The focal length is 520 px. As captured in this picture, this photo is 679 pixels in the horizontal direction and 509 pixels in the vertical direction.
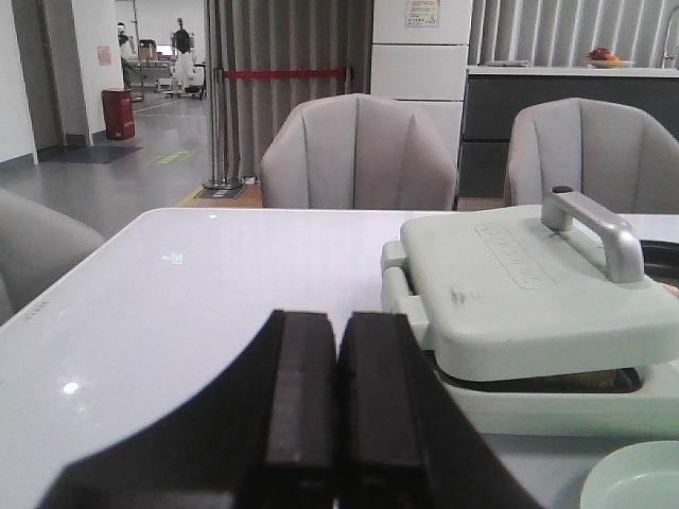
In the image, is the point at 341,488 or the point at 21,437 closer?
the point at 341,488

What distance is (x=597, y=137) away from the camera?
1.361 meters

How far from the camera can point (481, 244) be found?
468 millimetres

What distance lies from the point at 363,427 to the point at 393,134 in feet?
4.300

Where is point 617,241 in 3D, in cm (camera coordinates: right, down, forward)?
(19.7, 0.7, 37.2)

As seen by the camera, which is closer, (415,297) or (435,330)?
(435,330)

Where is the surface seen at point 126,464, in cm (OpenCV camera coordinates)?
(-2.5, 2.8, 6.2)

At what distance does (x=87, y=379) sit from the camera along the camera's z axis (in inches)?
17.95

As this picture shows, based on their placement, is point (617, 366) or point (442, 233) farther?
point (442, 233)

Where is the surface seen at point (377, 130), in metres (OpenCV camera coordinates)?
(0.096, -0.263, 1.363)

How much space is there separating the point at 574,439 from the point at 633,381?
64 mm

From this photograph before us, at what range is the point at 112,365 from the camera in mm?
476

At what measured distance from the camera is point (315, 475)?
6.9 cm

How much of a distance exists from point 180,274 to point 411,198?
2.561ft

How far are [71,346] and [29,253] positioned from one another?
0.861ft

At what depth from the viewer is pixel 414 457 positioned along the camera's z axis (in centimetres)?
7.0

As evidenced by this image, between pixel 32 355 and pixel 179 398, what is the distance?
6.56 inches

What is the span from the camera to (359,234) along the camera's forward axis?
0.816 m

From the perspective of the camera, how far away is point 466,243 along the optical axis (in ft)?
1.556

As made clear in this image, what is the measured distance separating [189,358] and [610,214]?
0.381 m

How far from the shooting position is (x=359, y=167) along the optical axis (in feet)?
4.555

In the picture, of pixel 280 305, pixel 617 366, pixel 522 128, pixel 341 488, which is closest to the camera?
pixel 341 488

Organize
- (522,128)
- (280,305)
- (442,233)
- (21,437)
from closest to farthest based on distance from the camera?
(21,437) < (442,233) < (280,305) < (522,128)
